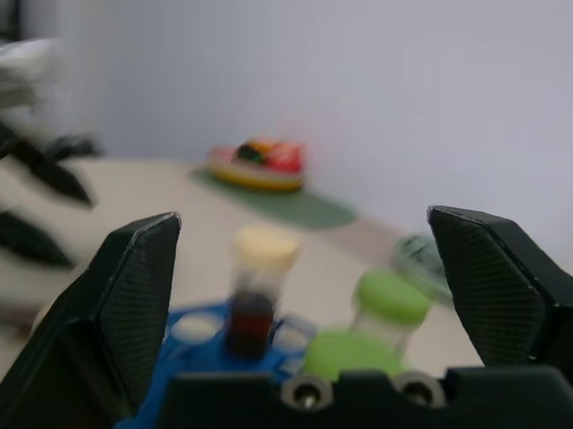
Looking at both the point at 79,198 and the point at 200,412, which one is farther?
the point at 79,198

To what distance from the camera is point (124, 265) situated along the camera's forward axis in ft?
0.226

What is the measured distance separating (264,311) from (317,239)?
0.366m

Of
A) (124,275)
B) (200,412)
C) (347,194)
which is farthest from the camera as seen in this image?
(347,194)

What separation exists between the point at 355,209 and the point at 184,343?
1.852 feet

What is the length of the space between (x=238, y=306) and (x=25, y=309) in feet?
0.513

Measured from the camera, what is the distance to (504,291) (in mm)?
72

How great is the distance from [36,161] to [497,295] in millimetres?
277

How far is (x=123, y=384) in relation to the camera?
0.067 m

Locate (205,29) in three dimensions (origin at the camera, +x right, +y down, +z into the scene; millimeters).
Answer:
(-195, -446, 928)

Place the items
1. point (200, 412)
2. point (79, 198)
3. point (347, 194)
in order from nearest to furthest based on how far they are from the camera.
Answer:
point (200, 412) < point (79, 198) < point (347, 194)

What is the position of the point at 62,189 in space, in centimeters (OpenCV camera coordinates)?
(-16.0, -1.8, 26.9)

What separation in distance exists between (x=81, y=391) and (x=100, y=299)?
0.62 inches

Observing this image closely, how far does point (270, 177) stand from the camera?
707 millimetres

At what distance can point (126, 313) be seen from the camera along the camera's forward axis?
68mm

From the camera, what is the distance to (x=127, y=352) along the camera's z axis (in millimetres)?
68

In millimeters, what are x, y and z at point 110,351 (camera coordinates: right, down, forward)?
(-29, 23, 63)

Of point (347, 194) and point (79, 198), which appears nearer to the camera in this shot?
point (79, 198)

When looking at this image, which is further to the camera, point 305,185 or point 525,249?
point 305,185

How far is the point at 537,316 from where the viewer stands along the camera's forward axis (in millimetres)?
65

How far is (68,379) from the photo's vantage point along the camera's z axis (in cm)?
5.9

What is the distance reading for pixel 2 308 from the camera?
245mm

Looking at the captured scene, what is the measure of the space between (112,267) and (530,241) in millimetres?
78
